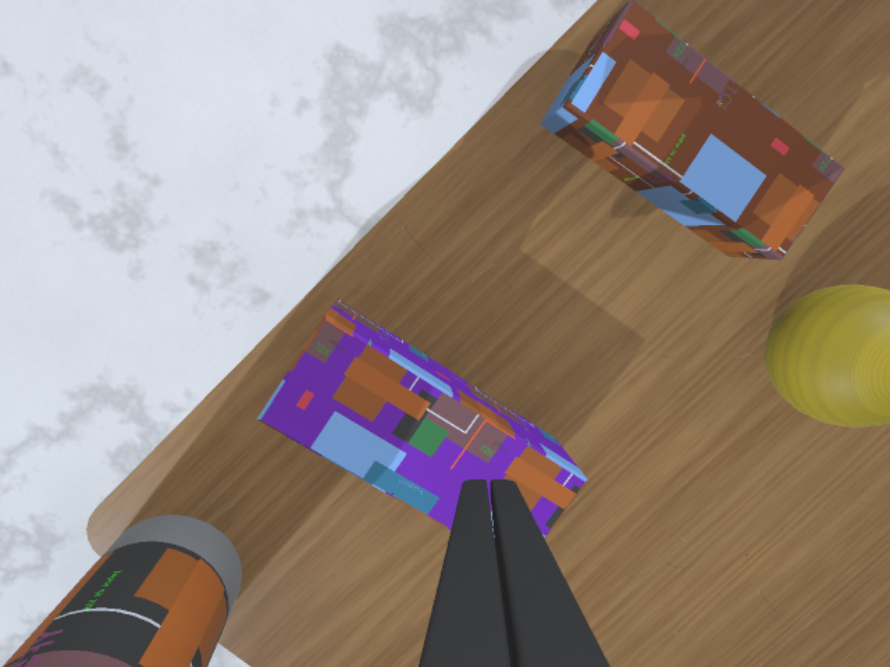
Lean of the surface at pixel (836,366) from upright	40°
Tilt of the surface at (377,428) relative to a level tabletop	0°
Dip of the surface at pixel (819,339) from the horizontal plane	64°
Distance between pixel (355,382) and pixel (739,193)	11.4 cm
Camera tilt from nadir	12°
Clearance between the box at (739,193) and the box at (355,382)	7.8 cm
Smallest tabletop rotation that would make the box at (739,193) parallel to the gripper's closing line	32°
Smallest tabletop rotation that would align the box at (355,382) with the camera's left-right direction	34°
